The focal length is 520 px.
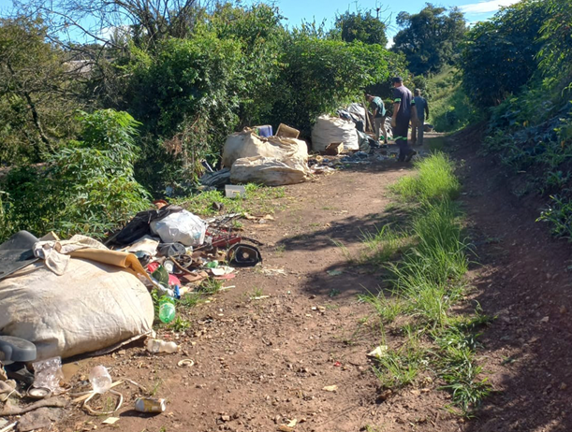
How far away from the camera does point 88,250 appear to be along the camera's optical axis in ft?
12.4

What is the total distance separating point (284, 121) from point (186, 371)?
9778mm

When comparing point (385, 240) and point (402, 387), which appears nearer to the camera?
point (402, 387)

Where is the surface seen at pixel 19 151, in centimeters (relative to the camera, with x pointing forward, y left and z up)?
(1268, 642, 157)

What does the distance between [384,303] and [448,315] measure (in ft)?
1.58

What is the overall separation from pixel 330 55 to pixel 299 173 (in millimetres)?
4488

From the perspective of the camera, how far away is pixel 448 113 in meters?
19.2

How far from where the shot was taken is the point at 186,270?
187 inches

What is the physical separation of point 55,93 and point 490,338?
37.3ft

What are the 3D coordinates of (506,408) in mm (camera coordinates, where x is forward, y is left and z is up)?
(2610, -1104, -965)

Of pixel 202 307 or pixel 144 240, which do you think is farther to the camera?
pixel 144 240

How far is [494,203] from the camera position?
6087 millimetres

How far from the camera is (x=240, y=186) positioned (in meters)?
8.08

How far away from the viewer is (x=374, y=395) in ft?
9.45

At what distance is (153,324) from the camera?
3.94m

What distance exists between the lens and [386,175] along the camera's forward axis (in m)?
9.29

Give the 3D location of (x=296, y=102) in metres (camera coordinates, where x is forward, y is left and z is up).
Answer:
(12.49, -0.25, 2.72)

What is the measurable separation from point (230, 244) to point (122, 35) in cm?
875

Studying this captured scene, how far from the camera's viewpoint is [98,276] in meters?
3.61

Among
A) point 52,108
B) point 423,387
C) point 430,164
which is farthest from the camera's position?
point 52,108

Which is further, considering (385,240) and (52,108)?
(52,108)

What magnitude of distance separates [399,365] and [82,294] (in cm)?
205

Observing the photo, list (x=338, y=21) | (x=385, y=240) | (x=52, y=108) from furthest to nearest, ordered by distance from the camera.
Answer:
(x=338, y=21) → (x=52, y=108) → (x=385, y=240)
